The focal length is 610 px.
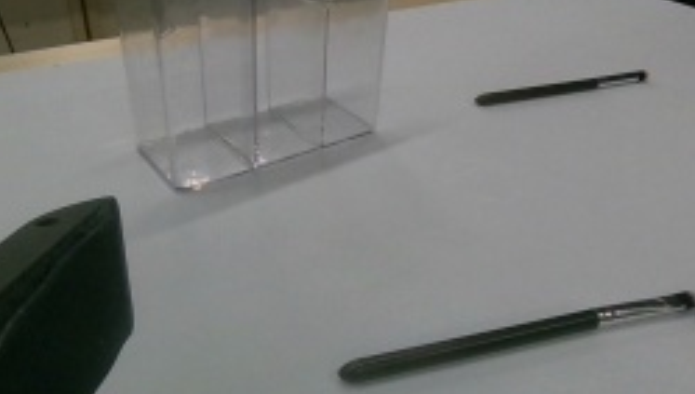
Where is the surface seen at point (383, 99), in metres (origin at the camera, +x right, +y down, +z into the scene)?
(0.024, -0.065, 0.398)

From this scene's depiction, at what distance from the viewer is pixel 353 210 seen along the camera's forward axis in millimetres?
291

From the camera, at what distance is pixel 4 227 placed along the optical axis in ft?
0.875

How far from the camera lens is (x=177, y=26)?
0.822 ft

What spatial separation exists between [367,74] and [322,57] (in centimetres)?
3.5

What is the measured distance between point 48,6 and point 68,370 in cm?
149.8

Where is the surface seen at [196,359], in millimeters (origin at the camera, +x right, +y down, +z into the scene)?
(-52, 56, 213)

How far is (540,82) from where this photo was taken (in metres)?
0.436

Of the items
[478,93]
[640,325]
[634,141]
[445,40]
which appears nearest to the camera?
[640,325]

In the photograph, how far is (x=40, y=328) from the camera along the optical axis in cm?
6.8

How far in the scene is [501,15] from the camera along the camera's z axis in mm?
567

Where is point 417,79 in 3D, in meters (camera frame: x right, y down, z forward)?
(0.050, -0.083, 0.427)

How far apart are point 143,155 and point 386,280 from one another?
0.149m

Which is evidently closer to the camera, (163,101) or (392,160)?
(163,101)

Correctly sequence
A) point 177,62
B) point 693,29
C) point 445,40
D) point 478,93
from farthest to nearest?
point 693,29
point 445,40
point 478,93
point 177,62

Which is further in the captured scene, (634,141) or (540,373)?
(634,141)

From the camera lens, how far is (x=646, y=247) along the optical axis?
0.917 feet

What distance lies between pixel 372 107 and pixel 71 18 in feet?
4.241

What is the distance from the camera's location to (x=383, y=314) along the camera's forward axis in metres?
0.236

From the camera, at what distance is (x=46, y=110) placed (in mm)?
359

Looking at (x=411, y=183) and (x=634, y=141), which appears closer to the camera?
(x=411, y=183)

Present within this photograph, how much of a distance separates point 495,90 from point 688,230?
16.8 centimetres

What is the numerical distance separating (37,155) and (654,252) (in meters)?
0.310
